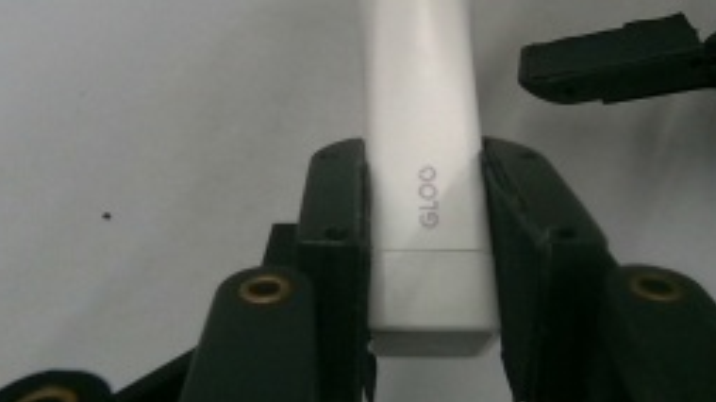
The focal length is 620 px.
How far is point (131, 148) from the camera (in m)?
0.18
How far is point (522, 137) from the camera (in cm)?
18.5
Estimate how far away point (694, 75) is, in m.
0.14
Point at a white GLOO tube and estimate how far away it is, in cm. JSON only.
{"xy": [431, 304], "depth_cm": 8.1}
